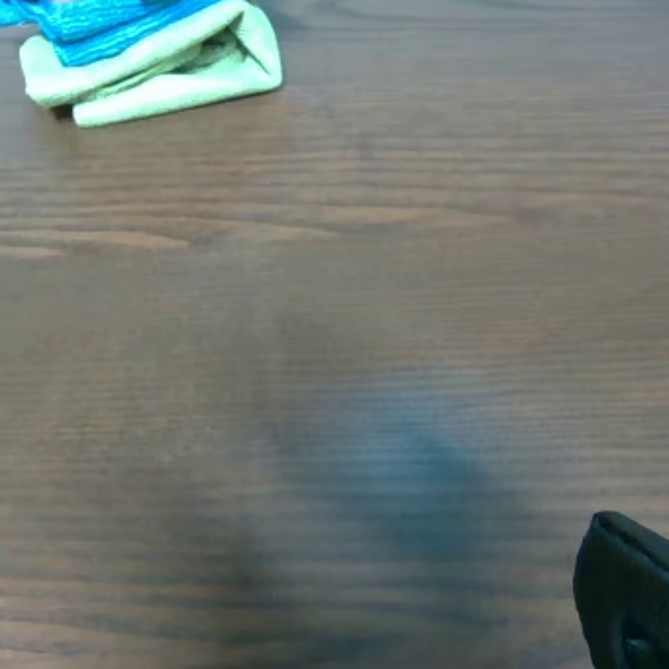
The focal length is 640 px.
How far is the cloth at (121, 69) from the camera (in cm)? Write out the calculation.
Actual size ≈ 14.8 cm
Edge pixels: (26, 88), (274, 41)
Size in pixels = √((274 − 26)² + (88 − 41)²) = 252 px
Distance from the camera = focal length × actual size / size in pixels = 640 × 14.8 / 252 = 37.6 cm
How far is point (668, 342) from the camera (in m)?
0.261
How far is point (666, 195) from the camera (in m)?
0.319
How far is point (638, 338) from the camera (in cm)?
26.3
